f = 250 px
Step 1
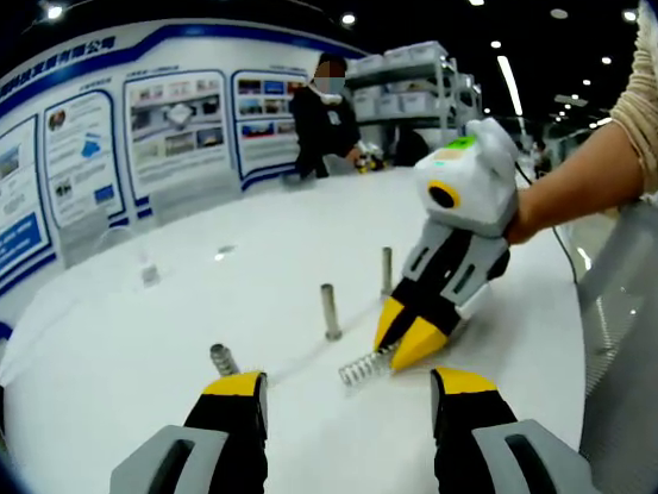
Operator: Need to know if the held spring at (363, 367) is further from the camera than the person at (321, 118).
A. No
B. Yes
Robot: A
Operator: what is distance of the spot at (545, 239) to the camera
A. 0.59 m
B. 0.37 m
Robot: B
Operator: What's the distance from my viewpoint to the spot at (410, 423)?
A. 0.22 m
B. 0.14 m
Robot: B
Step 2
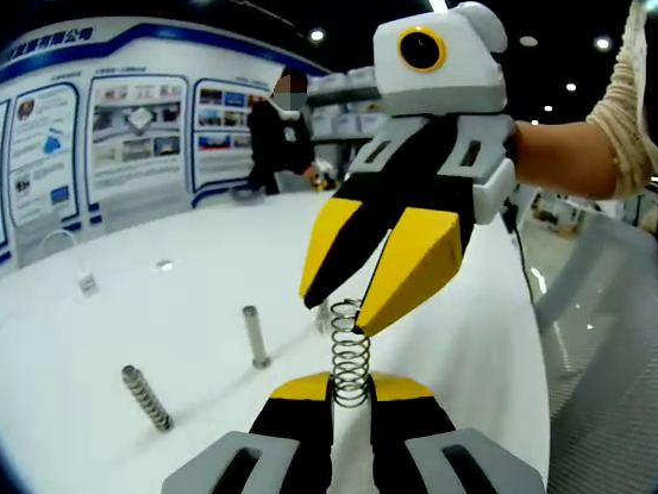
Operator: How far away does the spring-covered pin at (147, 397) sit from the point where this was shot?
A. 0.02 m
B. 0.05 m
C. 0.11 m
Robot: C
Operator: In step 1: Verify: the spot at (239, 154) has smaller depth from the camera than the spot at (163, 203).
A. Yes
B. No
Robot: B
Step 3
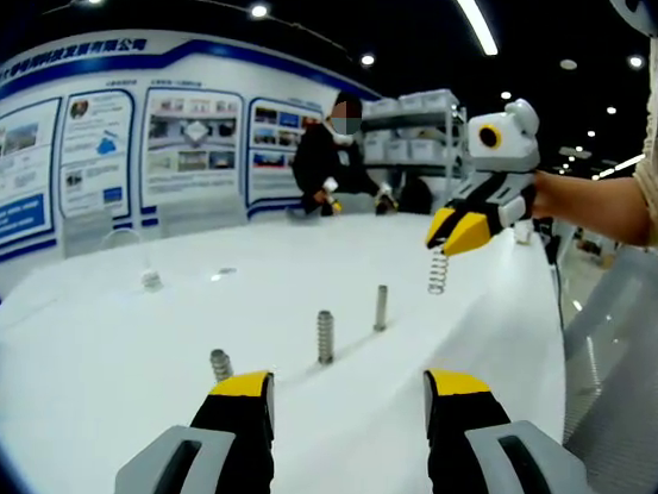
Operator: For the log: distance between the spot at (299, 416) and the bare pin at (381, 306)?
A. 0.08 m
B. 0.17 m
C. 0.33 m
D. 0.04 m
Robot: B
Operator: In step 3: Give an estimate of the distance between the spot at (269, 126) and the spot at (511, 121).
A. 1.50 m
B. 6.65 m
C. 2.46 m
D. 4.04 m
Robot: C
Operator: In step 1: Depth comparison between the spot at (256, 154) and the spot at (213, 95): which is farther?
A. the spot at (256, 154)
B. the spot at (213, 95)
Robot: A
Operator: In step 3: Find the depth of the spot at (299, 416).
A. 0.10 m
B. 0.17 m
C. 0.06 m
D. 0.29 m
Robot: B
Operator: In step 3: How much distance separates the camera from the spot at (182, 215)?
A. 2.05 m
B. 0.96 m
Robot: B
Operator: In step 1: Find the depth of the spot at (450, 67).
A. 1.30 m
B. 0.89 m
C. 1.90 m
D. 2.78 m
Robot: C
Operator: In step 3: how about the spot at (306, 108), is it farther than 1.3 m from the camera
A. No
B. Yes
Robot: B
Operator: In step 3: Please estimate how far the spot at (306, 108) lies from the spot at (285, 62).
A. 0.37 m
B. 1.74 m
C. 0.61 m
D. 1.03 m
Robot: C
